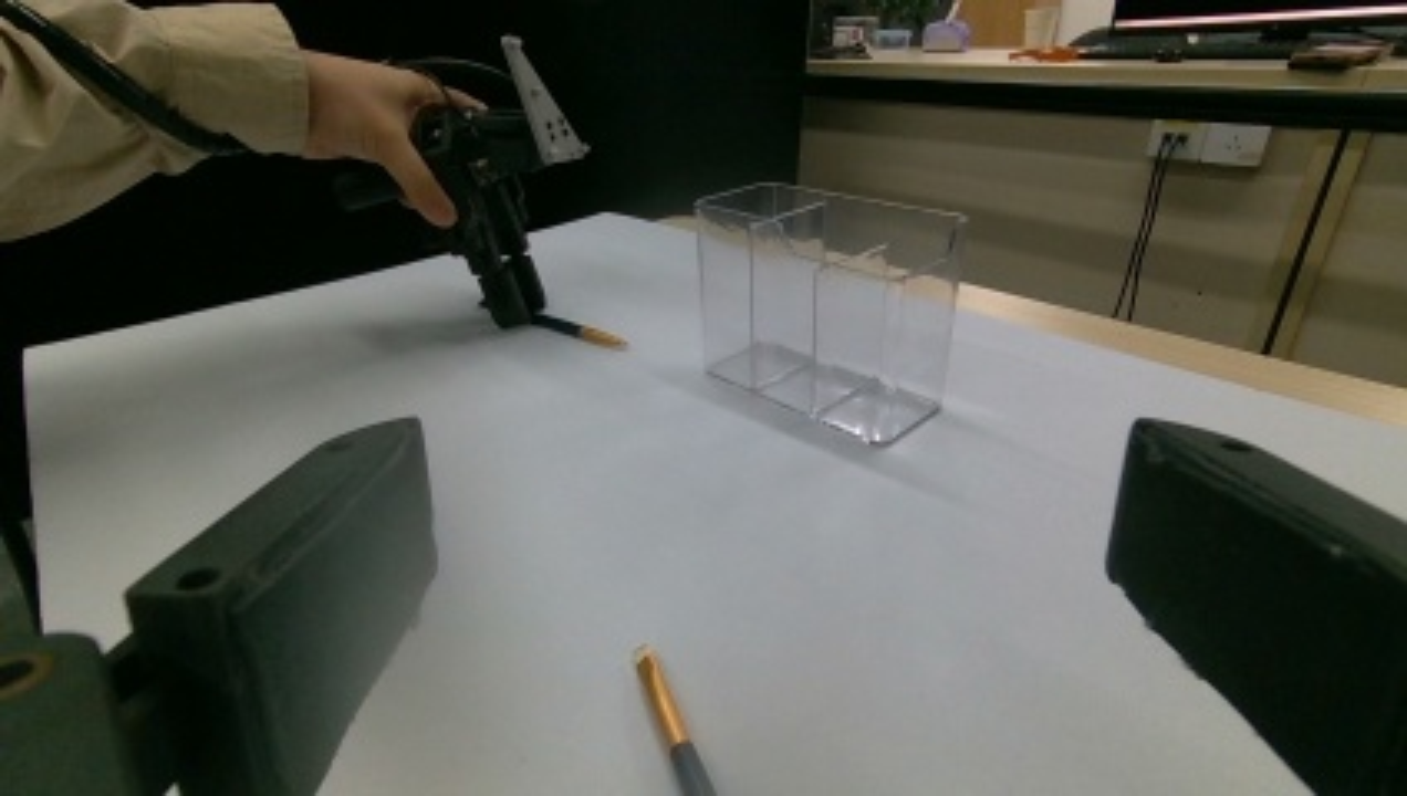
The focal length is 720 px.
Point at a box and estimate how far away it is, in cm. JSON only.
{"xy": [827, 266], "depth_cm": 32.5}
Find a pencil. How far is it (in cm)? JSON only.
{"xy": [565, 326], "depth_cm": 48.7}
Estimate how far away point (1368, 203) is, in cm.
115.4
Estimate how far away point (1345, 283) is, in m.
1.213
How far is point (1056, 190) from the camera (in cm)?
145.4
